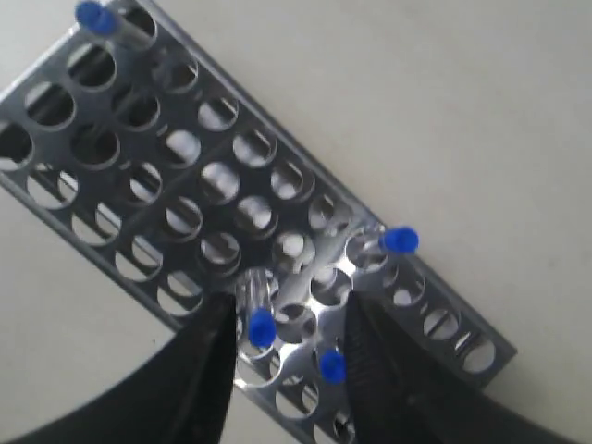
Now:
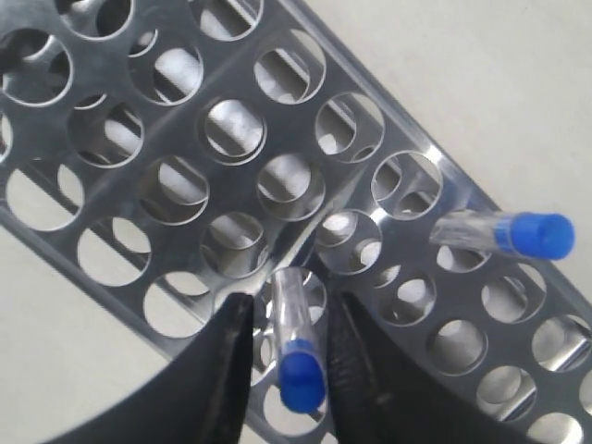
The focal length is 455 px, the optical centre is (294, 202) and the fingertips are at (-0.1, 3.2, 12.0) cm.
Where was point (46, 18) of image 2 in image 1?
[104, 116]
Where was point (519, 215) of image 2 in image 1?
[389, 229]
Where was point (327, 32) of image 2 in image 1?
[279, 127]
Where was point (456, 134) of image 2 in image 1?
[379, 186]
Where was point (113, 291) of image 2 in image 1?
[137, 284]
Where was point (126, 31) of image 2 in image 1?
[153, 124]
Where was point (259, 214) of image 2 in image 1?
[236, 234]
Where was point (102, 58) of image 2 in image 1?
[138, 139]
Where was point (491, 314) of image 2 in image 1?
[394, 301]
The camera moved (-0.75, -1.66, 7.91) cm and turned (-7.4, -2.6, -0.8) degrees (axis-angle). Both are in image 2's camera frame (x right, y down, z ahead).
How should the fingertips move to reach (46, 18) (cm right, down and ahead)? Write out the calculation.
Match in image 1: (104, 116)
Lens distortion: small
Corrected for the turn = (104, 116) rotated by (7.4, 2.6, 0.8) degrees = (124, 53)
Parallax in x = 124 - 46 = 78 px
Pixels from centre = 124 - 294 = -170 px
Depth = (focal length * move right - pixels from centre * move ahead) / parallax = (455 * (-0.75) - (-170) * 7.91) / 78 = (-341.25 - (-1344.7)) / 78 = 1003.45 / 78 = 12.9 cm
Right of the camera = (x - centre x) * depth / focal length = (46 - 294) * 12.9 / 455 = -7.0 cm
Down from the camera = (y - centre y) * depth / focal length = (18 - 202) * 12.9 / 455 = -5.2 cm
Offset = (right, down, depth) - fingertips = (-7.0, -5.2, 12.9) - (-0.1, 3.2, 12.0) = (-6.9, -8.4, 0.9) cm
Between the fingers? no
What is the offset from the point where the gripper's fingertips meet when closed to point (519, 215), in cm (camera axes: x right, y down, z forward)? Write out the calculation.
Match in image 1: (389, 229)
Lens distortion: small
Corrected for the turn = (389, 229) rotated by (7.4, 2.6, 0.8) degrees = (411, 172)
Parallax in x = 411 - 519 = -108 px
Pixels from centre = 411 - 294 = 117 px
Depth = (focal length * move right - pixels from centre * move ahead) / parallax = (455 * (-0.75) - 117 * 7.91) / (-108) = (-341.25 - 925.47) / (-108) = -1266.72 / (-108) = 11.7 cm
Right of the camera = (x - centre x) * depth / focal length = (519 - 294) * 11.7 / 455 = 5.8 cm
Down from the camera = (y - centre y) * depth / focal length = (215 - 202) * 11.7 / 455 = 0.3 cm
Offset = (right, down, depth) - fingertips = (5.8, 0.3, 11.7) - (-0.1, 3.2, 12.0) = (5.9, -2.9, -0.3) cm
Between the fingers? no
